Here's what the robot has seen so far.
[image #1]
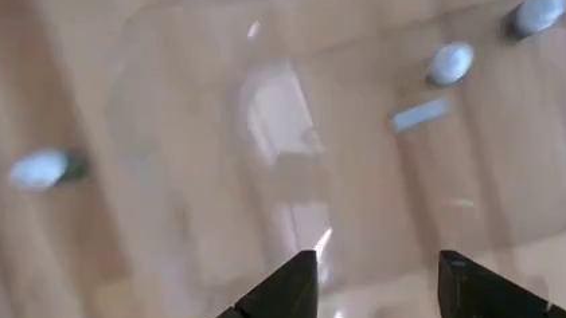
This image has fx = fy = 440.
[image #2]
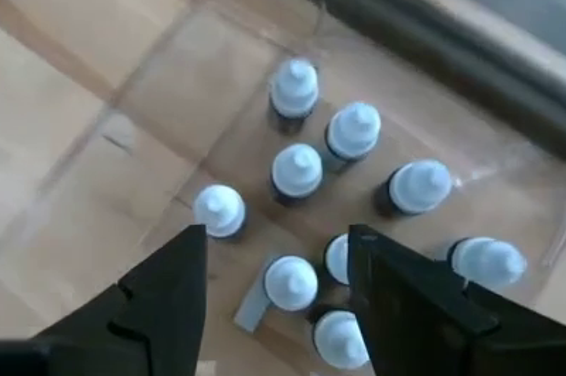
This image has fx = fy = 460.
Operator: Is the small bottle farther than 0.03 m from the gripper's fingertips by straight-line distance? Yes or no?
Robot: Yes.
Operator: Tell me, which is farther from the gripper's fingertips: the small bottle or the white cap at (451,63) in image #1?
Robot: The small bottle.
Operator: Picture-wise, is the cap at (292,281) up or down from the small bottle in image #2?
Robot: Down.
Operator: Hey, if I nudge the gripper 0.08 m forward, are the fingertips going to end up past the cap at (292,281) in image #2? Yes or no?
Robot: Yes.
